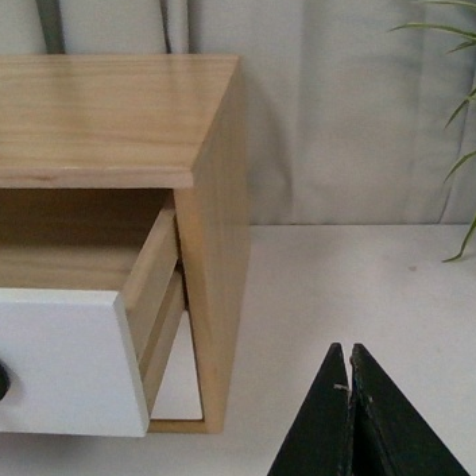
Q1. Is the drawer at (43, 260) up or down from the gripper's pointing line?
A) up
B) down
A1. B

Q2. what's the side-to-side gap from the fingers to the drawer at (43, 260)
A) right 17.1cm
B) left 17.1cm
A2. B

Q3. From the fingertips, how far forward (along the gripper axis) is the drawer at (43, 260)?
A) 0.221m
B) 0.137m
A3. A

